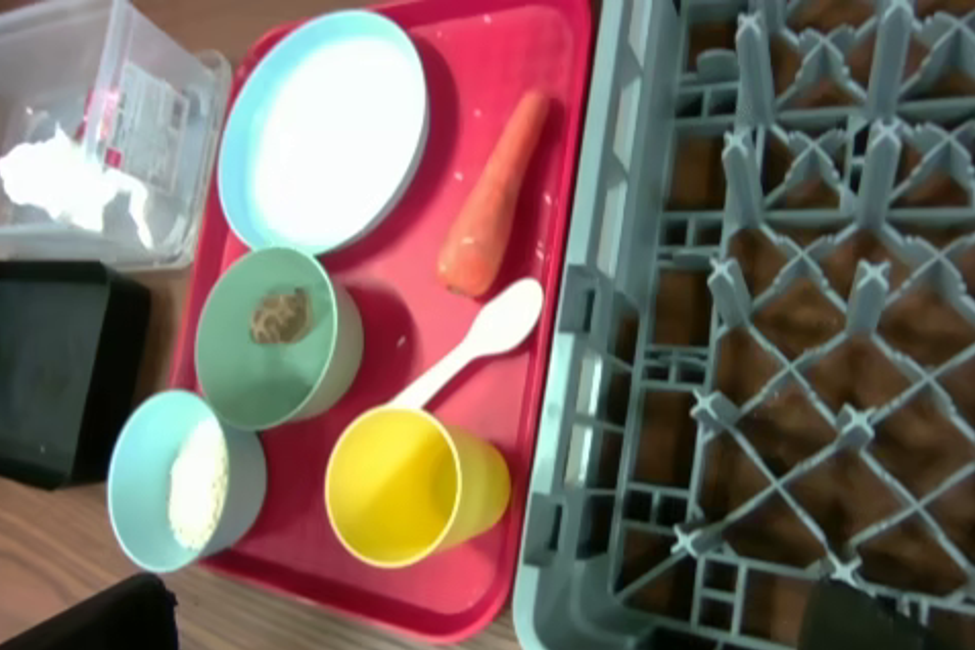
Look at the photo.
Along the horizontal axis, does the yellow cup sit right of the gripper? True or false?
False.
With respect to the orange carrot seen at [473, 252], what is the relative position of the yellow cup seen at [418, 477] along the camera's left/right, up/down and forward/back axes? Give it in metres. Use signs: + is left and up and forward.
(0.031, -0.126, -0.007)
